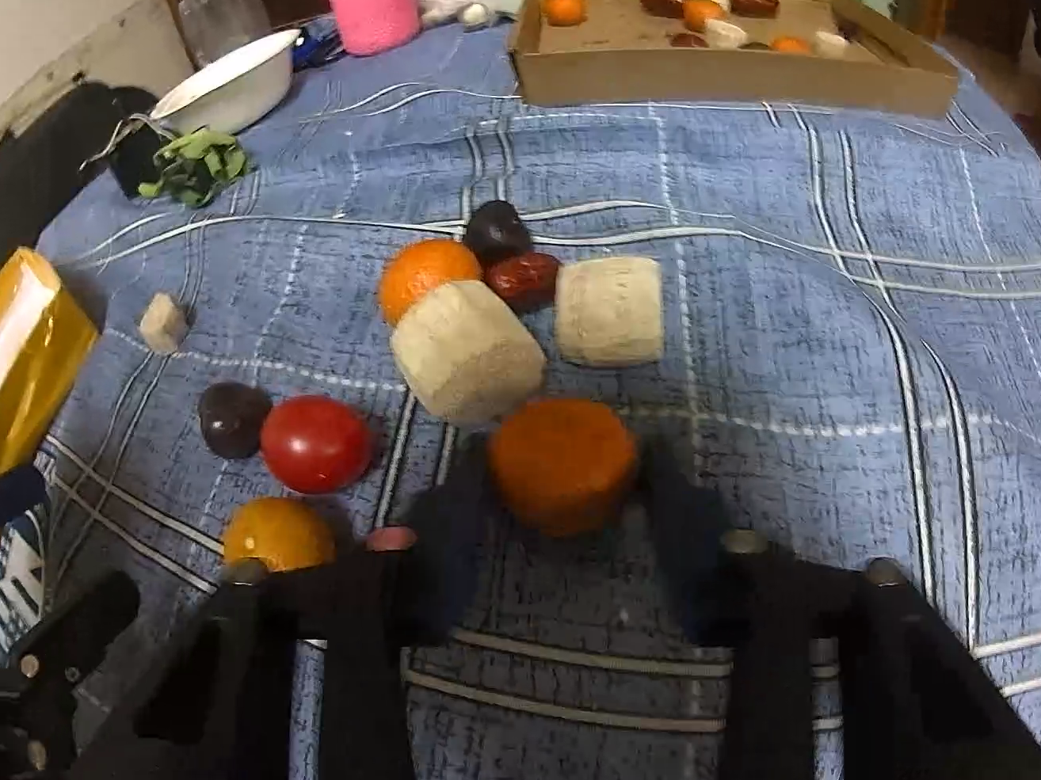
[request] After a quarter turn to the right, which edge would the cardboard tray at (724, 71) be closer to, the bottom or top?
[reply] bottom
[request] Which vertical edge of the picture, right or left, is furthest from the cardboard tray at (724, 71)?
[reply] left
